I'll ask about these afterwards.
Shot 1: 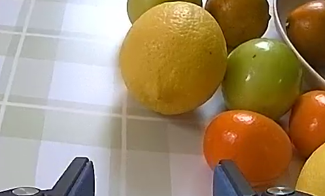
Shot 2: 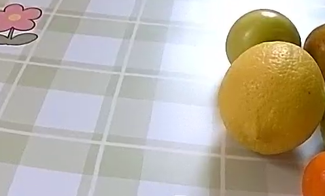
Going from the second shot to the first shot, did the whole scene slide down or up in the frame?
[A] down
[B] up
B
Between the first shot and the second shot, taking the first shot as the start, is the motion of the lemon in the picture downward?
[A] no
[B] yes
B
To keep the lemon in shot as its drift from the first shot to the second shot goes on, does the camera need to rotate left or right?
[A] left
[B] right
B
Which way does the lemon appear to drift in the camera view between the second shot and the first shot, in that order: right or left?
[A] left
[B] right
A
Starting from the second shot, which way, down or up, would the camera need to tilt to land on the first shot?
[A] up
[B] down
B
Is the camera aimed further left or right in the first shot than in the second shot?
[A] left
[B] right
B
